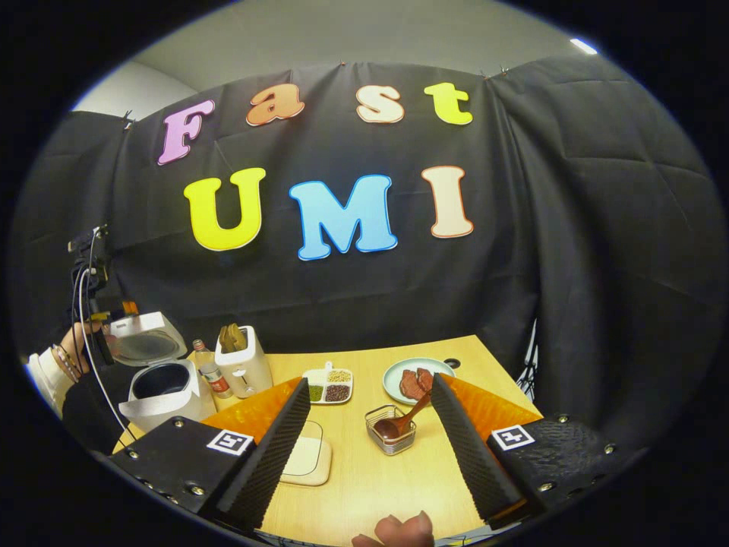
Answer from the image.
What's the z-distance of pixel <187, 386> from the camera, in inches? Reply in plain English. The estimated depth of pixel <187, 386> from the camera is 16.2 inches.
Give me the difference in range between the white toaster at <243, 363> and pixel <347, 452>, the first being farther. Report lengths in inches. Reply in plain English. Subtracting the depth of pixel <347, 452> from that of the white toaster at <243, 363> gives 5.9 inches.
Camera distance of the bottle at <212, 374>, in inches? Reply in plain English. In this image, the depth of the bottle at <212, 374> is roughly 21.0 inches.
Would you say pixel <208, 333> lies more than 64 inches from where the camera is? No.
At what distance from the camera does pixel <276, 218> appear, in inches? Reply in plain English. The z-distance from the camera to pixel <276, 218> is 30.9 inches.
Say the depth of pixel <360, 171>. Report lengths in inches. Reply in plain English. The depth at pixel <360, 171> is 30.7 inches.
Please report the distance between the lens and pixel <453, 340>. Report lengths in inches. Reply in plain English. The distance between the lens and pixel <453, 340> is 31.3 inches.
